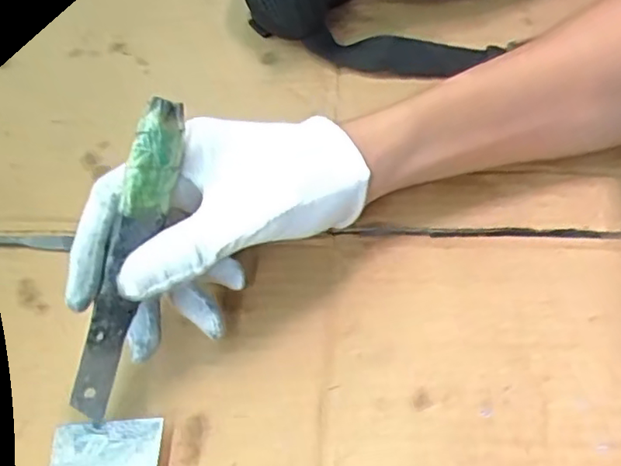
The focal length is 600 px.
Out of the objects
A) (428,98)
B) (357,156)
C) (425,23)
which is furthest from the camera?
(425,23)

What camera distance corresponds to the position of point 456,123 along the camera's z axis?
30.6 centimetres

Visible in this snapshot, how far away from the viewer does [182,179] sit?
10.60 inches

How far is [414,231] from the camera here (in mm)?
330

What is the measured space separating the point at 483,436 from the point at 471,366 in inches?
1.27

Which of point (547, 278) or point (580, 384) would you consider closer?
point (580, 384)

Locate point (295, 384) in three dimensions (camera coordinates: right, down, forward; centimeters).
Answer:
(-0.7, 7.1, 28.4)

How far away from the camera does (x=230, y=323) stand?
30.6 centimetres

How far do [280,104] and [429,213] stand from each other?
0.144m

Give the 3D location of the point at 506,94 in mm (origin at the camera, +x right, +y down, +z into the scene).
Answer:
(102, -72, 311)

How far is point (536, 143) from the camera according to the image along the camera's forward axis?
323mm

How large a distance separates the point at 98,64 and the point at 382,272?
270mm

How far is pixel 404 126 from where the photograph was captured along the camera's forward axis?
0.979 ft

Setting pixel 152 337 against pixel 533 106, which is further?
pixel 533 106

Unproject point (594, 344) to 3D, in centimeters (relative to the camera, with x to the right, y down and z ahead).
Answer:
(13.6, 5.3, 28.8)

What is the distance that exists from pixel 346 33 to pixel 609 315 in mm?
271

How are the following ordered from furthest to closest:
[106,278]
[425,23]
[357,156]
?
[425,23] > [357,156] > [106,278]

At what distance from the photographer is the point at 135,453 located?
261 mm

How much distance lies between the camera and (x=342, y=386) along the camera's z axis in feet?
0.928

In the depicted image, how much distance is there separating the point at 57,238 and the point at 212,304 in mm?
117

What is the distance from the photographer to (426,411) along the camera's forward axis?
27.2 cm

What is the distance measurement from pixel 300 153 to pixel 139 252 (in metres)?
0.086
